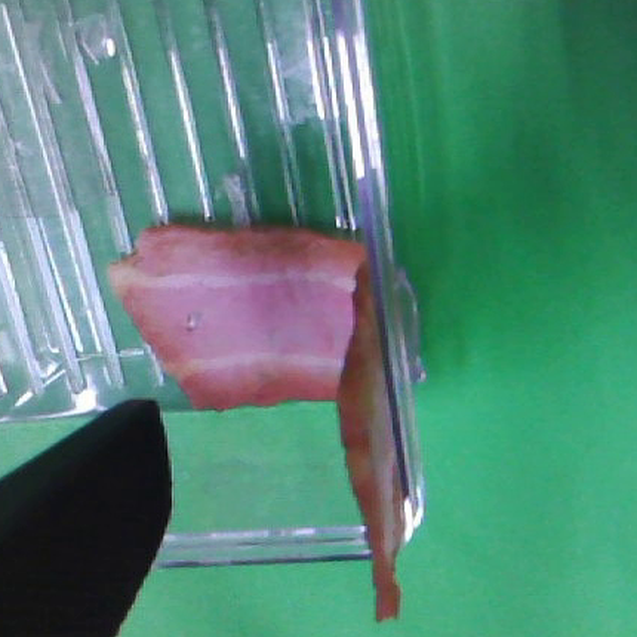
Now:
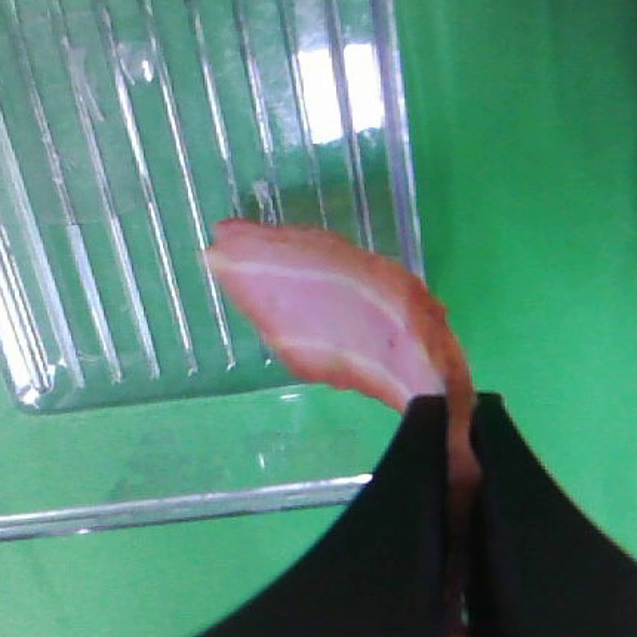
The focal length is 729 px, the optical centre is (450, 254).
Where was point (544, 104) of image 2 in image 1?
[553, 97]
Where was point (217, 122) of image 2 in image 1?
[183, 107]
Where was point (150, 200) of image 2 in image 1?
[111, 192]
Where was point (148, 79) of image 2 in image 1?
[109, 57]
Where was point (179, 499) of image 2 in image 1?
hidden
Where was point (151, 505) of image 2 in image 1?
hidden
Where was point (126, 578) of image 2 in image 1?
hidden
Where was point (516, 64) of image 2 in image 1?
[522, 50]
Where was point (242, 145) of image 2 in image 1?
[211, 133]
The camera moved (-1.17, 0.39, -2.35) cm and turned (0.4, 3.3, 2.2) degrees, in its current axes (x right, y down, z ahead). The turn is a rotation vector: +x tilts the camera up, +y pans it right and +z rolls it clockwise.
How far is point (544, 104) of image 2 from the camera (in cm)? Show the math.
Match in image 1: (553, 97)
Lens distortion: small
Without the rotation = (553, 97) rotated by (-0.4, -3.3, -2.2) degrees = (504, 100)
Disparity in x = 504 − 544 = -40 px
Pixels from centre = 504 − 450 = 54 px
Depth = (focal length × move right − pixels from centre × move ahead) ÷ disparity = (729 × (-1.17) − 54 × (-2.35)) ÷ (-40) = (-852.93 − (-126.9)) ÷ (-40) = -726.03 ÷ (-40) = 18.2 cm
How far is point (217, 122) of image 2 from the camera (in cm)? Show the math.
Match in image 1: (183, 107)
Lens distortion: small
Without the rotation = (183, 107) rotated by (-0.4, -3.3, -2.2) degrees = (129, 120)
Disparity in x = 129 − 217 = -88 px
Pixels from centre = 129 − 450 = -321 px
Depth = (focal length × move right − pixels from centre × move ahead) ÷ disparity = (729 × (-1.17) − (-321) × (-2.35)) ÷ (-88) = (-852.93 − 754.35) ÷ (-88) = -1607.28 ÷ (-88) = 18.3 cm
